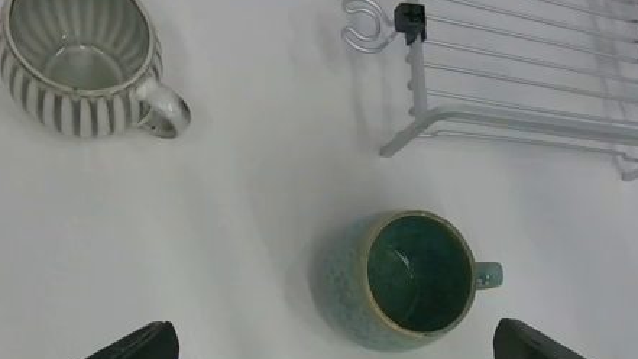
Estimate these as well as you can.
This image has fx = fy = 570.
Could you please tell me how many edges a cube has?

A cube has twelve edges.

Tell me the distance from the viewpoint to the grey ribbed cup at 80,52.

15.8 in

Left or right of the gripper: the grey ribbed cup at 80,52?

Left

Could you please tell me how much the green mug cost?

I'm sorry, but the price of the mug can't be determined from the photo.

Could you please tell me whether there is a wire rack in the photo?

Yes, there is a wire rack in the upper right of the photo.

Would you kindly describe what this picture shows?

The picture shows a green mug, a grey ribbed cup and part of a wire rack on a white surface, with two dark gripper tips at the bottom edge.

